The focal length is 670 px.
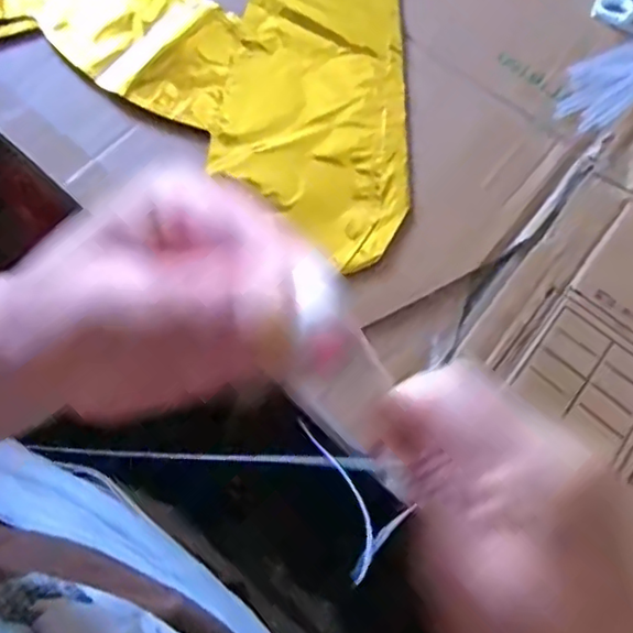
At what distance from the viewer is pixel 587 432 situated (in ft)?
1.254

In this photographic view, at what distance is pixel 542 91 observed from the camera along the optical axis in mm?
460

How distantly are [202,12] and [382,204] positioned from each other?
0.192 metres

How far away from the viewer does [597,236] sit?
0.423 meters

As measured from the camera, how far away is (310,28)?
1.476ft

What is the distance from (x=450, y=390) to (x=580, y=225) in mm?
256

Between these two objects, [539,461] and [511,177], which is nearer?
[539,461]

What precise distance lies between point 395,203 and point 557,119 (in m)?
0.138

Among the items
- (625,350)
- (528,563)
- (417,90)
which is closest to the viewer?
(528,563)

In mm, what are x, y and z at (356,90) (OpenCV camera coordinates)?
(27, -154, 439)

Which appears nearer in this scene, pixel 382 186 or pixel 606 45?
pixel 382 186

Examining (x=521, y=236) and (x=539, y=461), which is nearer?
(x=539, y=461)

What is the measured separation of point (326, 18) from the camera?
45.8 centimetres

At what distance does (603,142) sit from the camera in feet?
1.472

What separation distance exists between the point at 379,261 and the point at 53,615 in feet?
0.788

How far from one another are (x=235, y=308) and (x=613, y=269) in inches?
12.89

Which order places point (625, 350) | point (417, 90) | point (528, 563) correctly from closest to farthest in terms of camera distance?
point (528, 563) < point (625, 350) < point (417, 90)

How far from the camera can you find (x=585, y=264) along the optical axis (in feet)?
1.366

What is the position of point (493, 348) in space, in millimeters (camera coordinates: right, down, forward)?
(101, 16, 393)

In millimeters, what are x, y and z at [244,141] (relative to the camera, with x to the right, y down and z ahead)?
(-46, -114, 418)

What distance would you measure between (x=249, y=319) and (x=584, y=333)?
0.980ft

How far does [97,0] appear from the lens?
452 mm

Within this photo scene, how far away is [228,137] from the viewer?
0.417m
